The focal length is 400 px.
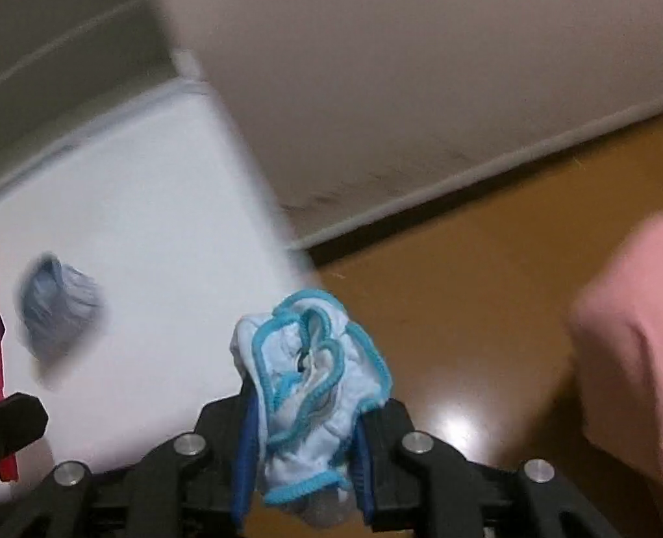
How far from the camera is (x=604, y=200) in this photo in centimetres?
107.8

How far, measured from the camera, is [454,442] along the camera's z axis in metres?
0.736

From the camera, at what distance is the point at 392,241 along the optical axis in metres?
1.105

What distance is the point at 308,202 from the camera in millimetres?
933

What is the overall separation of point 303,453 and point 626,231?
1.307 metres

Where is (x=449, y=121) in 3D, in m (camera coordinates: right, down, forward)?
(0.299, -0.368, 0.918)

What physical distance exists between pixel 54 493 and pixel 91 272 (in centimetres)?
22.5

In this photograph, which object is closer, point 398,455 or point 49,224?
point 398,455

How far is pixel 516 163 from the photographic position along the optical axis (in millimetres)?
1108

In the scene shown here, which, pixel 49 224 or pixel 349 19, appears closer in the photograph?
pixel 49 224

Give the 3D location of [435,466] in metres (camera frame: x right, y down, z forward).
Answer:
(0.022, 0.040, 0.072)

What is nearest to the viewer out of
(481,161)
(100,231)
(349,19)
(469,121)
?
(100,231)

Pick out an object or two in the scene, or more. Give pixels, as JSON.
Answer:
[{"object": "blue-trimmed cloth", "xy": [308, 387]}]

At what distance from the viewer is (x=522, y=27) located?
0.780 metres

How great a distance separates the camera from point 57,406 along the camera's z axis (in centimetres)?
17.7

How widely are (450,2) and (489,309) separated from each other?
2.342 feet

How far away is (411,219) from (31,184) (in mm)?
949

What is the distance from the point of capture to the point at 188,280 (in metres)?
0.220
